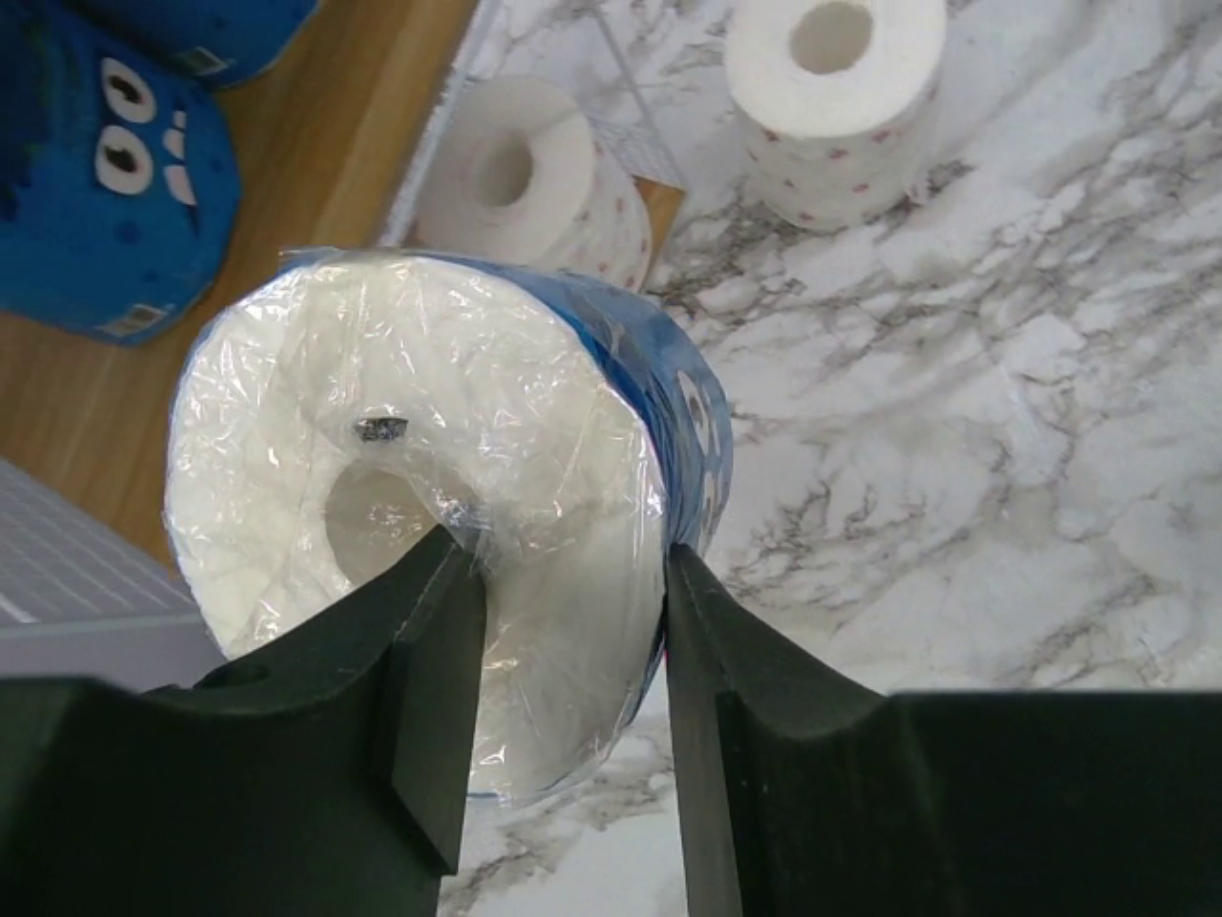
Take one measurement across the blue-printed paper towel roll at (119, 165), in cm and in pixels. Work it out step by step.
True span ≈ 10.8 cm
Opposite edges: (119, 41), (119, 341)
Span in the image = 341 − 41 = 300 px
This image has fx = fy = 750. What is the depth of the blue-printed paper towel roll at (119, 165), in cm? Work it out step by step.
Depth = focal length × true span ÷ span in the image = 750 × 10.8 ÷ 300 = 27.0 cm
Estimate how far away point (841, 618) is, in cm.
45.3
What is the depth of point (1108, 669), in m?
0.41
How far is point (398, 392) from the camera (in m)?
0.12
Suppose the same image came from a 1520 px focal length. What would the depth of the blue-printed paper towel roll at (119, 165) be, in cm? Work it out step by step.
Depth = focal length × true span ÷ span in the image = 1520 × 10.8 ÷ 300 = 54.7 cm
